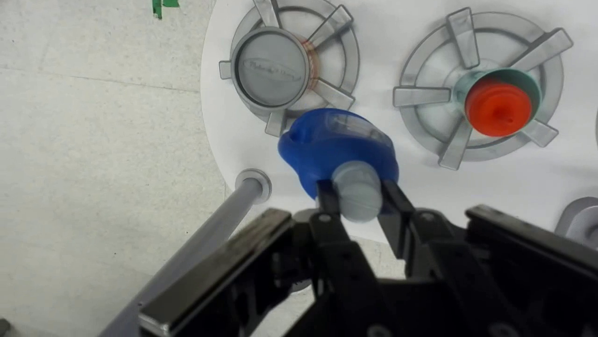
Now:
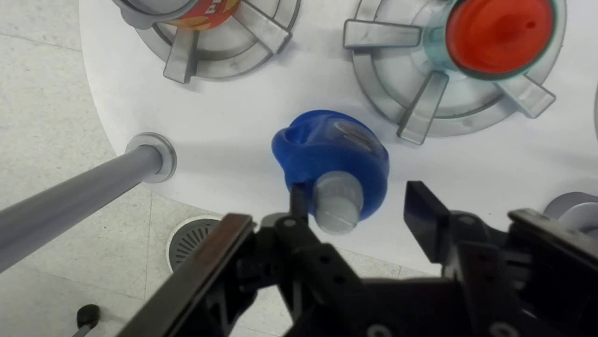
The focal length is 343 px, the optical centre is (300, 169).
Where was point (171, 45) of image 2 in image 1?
[268, 110]
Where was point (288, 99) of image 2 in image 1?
hidden
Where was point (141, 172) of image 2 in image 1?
[253, 200]
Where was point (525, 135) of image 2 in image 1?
[541, 156]
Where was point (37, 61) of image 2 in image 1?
[127, 97]
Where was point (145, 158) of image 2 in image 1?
[250, 188]
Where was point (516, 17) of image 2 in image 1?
[507, 107]
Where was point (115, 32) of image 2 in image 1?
[228, 102]
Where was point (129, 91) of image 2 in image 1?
[238, 142]
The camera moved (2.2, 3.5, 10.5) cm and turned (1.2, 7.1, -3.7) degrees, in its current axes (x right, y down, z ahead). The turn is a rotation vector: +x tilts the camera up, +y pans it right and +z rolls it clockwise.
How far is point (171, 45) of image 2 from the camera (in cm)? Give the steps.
Same point in image 1: (268, 110)
Lens distortion: small
With the camera's turn undone = (268, 110) rotated by (-1.2, -7.1, 3.7) degrees = (228, 113)
Shift in y = 113 - 45 = 68 px
Pixels from centre = 113 - 169 = -56 px
Depth = (focal length × move down - pixels from centre × move ahead) / shift = (343 × 3.5 - (-56) × 10.5) / 68 = (1200.5 - (-588)) / 68 = 1788.5 / 68 = 26.3 cm
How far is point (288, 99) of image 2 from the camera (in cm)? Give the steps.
Same point in image 1: hidden, so can't triangulate
Depth by eye ≈ 28.0 cm
